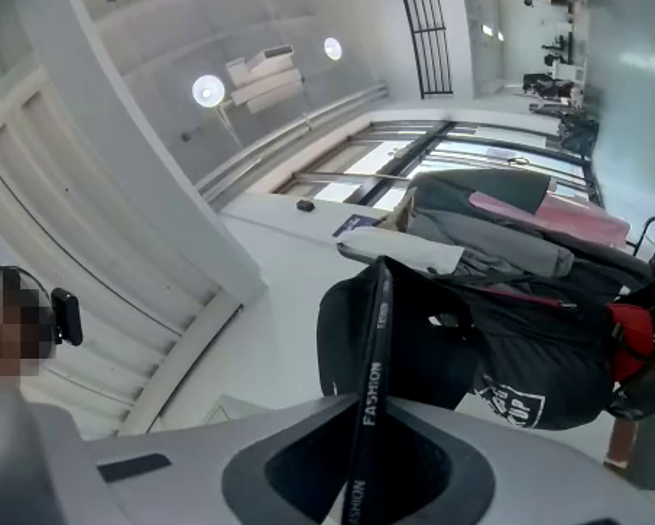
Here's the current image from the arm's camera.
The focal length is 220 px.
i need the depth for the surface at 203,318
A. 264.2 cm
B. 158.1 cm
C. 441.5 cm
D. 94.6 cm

B.

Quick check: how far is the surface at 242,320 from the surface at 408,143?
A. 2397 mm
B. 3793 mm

B.

